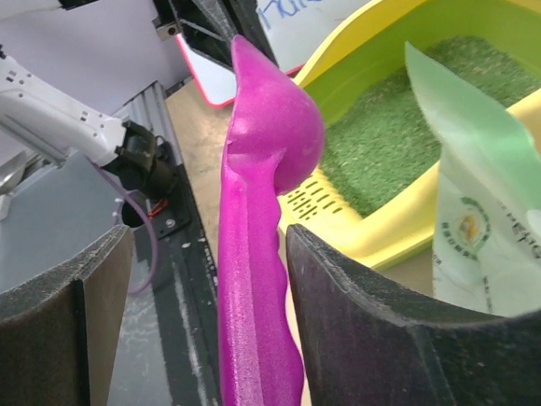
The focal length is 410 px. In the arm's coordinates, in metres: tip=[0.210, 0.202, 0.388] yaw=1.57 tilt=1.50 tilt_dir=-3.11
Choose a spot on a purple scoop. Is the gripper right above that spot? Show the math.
Purple scoop: at (275, 131)
Spot straight below the gripper: (399, 376)
Offset right in the image: about 0.027 m (as if seen from straight overhead; perspective puts the point's pixel left of the landing spot)
Offset up in the image: about 0.042 m
Image right, in the arm's axes = (cos(yaw), sin(yaw)) = (cos(1.57), sin(1.57)) = (0.001, 1.000)
Image up, in the arm's axes = (-sin(yaw), cos(yaw)) = (-1.000, 0.001)
Move = offset right * image right + offset up * image up = 0.027 * (0.001, 1.000) + 0.042 * (-1.000, 0.001) = (-0.042, 0.027) m
Target = tip + move = (0.210, 0.202) + (-0.042, 0.027) = (0.168, 0.229) m
Length of the move = sqrt((-0.042)^2 + 0.027^2) = 0.050 m
Lined up (within 0.02 m)? 0.050 >= 0.02, so no
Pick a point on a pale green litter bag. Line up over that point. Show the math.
Pale green litter bag: at (517, 254)
Spot straight below the gripper: (399, 376)
Offset right in the image: about 0.110 m
Offset up in the image: about 0.028 m
Image right, in the arm's axes = (cos(yaw), sin(yaw)) = (cos(1.57), sin(1.57)) = (0.001, 1.000)
Image up, in the arm's axes = (-sin(yaw), cos(yaw)) = (-1.000, 0.001)
Move = offset right * image right + offset up * image up = 0.110 * (0.001, 1.000) + 0.028 * (-1.000, 0.001) = (-0.028, 0.110) m
Target = tip + move = (0.210, 0.202) + (-0.028, 0.110) = (0.182, 0.312) m
Length of the move = sqrt((-0.028)^2 + 0.110^2) = 0.114 m
Lined up to begin with (within 0.02 m)? 0.114 >= 0.02, so no
